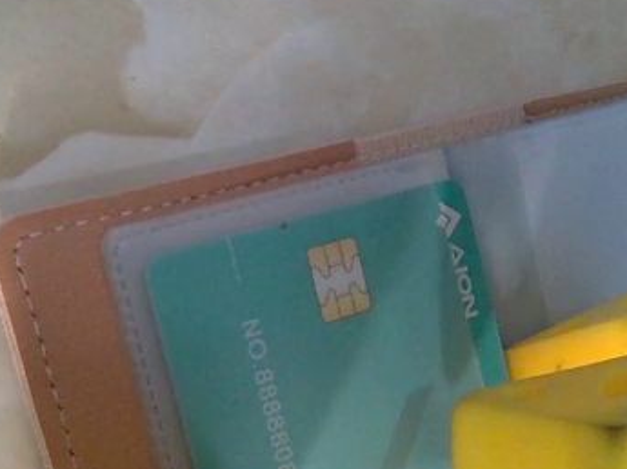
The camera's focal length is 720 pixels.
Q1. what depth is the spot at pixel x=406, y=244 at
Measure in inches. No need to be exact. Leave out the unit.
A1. 4

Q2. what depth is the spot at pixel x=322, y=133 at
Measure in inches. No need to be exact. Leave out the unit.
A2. 5

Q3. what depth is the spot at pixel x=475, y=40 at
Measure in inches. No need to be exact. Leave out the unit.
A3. 6

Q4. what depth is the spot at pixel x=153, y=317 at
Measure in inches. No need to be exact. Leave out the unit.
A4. 4

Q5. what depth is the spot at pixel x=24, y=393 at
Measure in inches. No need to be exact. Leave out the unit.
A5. 3

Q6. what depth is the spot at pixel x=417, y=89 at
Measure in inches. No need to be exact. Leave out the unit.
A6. 5

